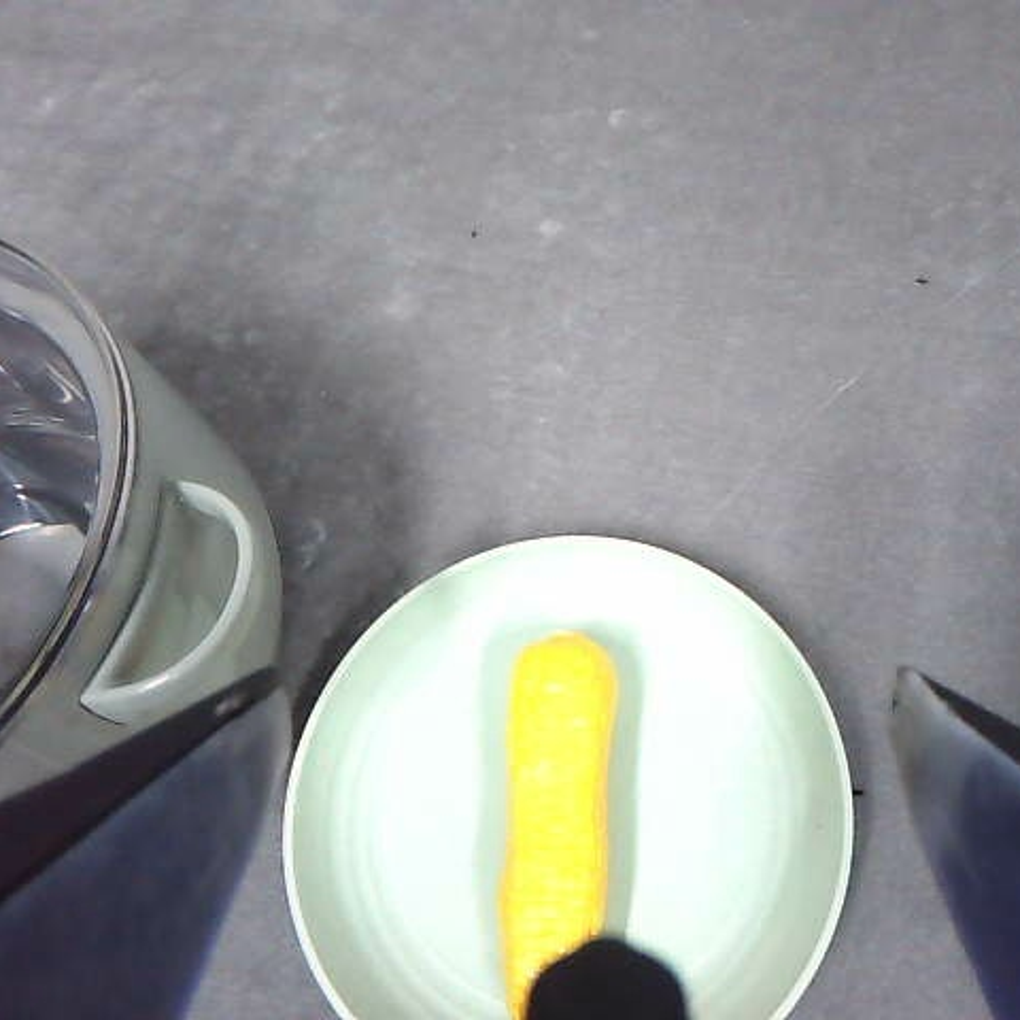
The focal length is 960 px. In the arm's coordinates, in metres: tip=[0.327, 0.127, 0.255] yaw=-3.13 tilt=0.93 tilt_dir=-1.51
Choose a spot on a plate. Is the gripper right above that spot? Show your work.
Plate: pixel (746, 721)
Where the gripper would land: (629, 943)
Offset right in the image ≈ 0.047 m
Offset up in the image ≈ 0.075 m
Image right, in the arm's axes = (cos(yaw), sin(yaw)) = (cos(-3.13), sin(-3.13)) = (-1.000, -0.012)
Image up, in the arm's axes = (-sin(yaw), cos(yaw)) = (0.012, -1.000)
Move = offset right × image right + offset up × image up = 0.047 × (-1.000, -0.012) + 0.075 × (0.012, -1.000) = (-0.046, -0.076) m
Target = tip + move = (0.327, 0.127) + (-0.046, -0.076) = (0.281, 0.051) m
Distance to move = √((-0.046)² + (-0.076)²) = 0.089 m
Lined up (within 0.02 m)? 0.089 ≥ 0.02, so no
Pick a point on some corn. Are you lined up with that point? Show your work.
Corn: pixel (557, 817)
Where the gripper would land: (629, 943)
Offset right in the image ≈ -0.023 m
Offset up in the image ≈ 0.034 m
Image right, in the arm's axes = (cos(yaw), sin(yaw)) = (cos(-3.13), sin(-3.13)) = (-1.000, -0.012)
Image up, in the arm's axes = (-sin(yaw), cos(yaw)) = (0.012, -1.000)
Move = offset right × image right + offset up × image up = -0.023 × (-1.000, -0.012) + 0.034 × (0.012, -1.000) = (0.023, -0.034) m
Target = tip + move = (0.327, 0.127) + (0.023, -0.034) = (0.350, 0.093) m
Distance to move = √(0.023² + (-0.034)²) = 0.041 m
Lined up (within 0.02 m)? 0.041 ≥ 0.02, so no
